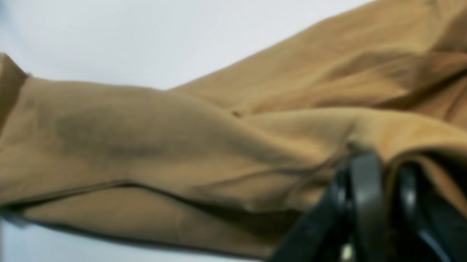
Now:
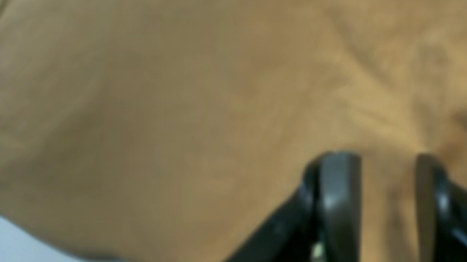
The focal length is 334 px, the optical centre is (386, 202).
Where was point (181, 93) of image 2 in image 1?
out of view
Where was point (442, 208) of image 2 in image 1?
on the gripper
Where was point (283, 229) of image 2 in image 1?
on the gripper
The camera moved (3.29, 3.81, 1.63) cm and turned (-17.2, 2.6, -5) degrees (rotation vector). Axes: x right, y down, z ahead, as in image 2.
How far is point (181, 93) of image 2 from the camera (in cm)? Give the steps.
Match in image 1: out of view, so can't triangulate
Depth ≈ 18.3 cm
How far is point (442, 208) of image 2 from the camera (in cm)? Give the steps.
Match in image 1: it moves with the camera, so can't triangulate
Depth ≈ 8.9 cm
